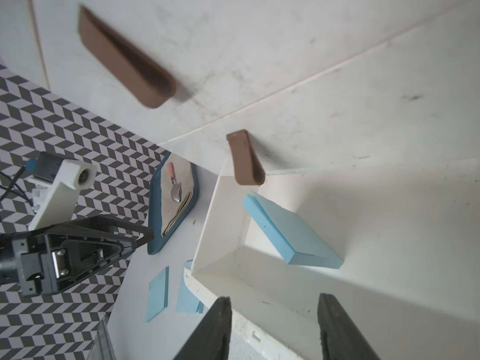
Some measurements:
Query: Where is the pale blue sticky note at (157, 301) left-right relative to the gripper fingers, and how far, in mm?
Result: 209 left
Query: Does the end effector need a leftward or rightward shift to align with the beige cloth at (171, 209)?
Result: left
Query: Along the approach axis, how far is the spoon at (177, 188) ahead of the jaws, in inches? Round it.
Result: 15
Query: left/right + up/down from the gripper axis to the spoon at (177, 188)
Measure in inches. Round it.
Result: 8 left, 5 down
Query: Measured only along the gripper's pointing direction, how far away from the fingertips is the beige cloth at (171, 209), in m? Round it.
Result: 0.34
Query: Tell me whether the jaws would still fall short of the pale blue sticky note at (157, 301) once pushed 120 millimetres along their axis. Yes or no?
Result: Yes.
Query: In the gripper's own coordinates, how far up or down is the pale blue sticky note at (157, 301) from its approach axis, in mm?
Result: 281 down
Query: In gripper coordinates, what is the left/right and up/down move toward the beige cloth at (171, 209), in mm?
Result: 213 left, 164 down
